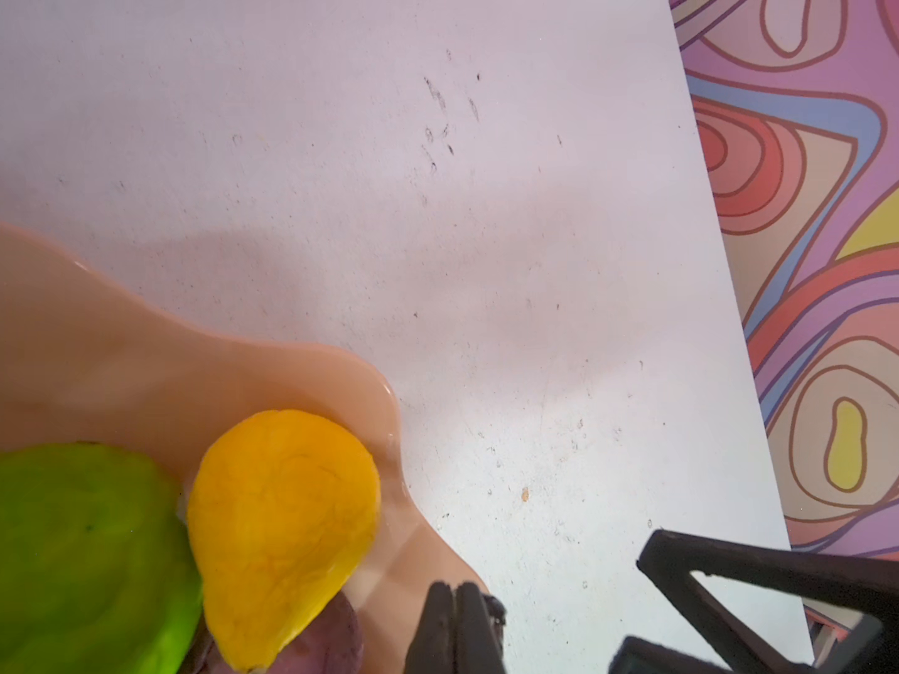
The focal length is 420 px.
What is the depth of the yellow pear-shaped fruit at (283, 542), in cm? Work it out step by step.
Actual span ≈ 4.8 cm
Edge pixels: (200, 464), (336, 592)
Span in pixels = sqrt((336 - 200)^2 + (592 - 464)^2) = 187 px
Distance = focal length * actual span / span in pixels = 420 * 4.8 / 187 = 10.8 cm
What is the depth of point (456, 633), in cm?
7.7
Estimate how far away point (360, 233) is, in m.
0.211
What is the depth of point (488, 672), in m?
0.068
